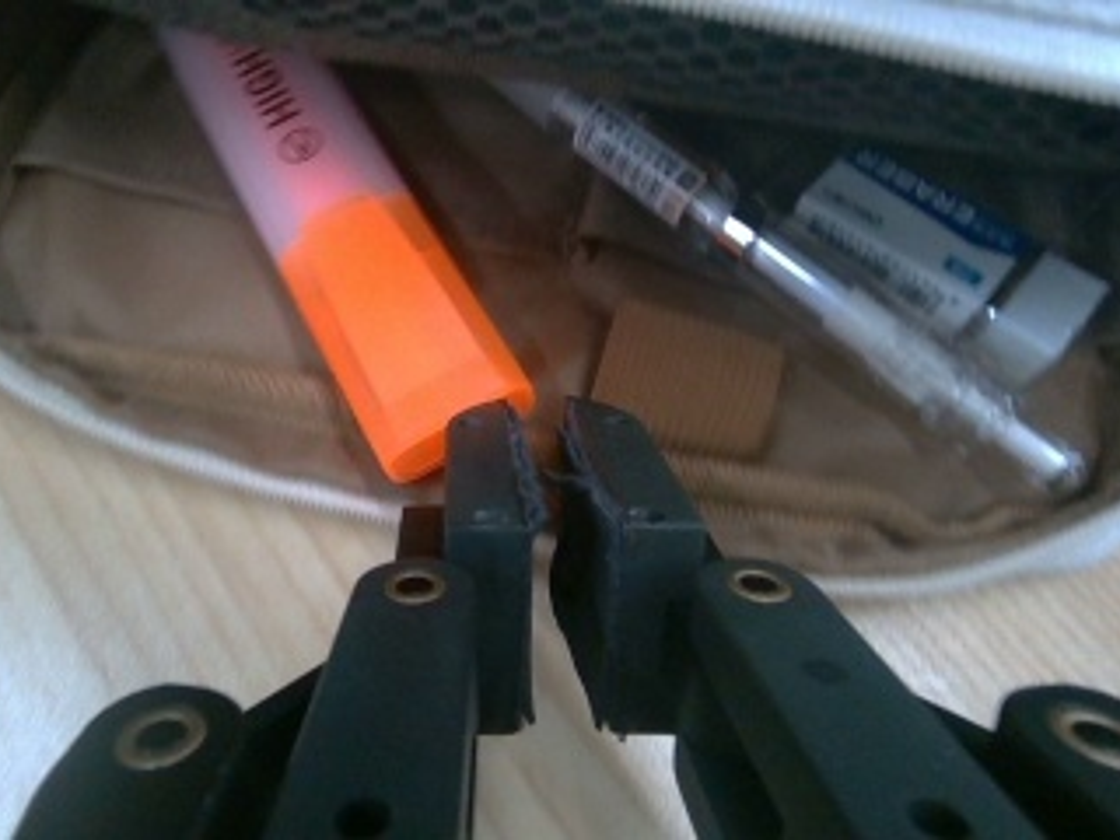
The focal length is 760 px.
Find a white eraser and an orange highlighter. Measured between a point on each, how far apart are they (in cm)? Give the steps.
White eraser: pixel (939, 253), depth: about 11.3 cm
Orange highlighter: pixel (379, 299), depth: about 11.8 cm
Offset in the image plane: about 8.4 cm
Depth offset = 11.8 - 11.3 = 0.5 cm
Distance = sqrt(offset in the image plane^2 + depth offset^2) = sqrt(8.4^2 + 0.5^2) = 8.4 cm
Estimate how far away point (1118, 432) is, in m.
0.110
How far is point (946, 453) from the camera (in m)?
0.110
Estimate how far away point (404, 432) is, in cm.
10.1
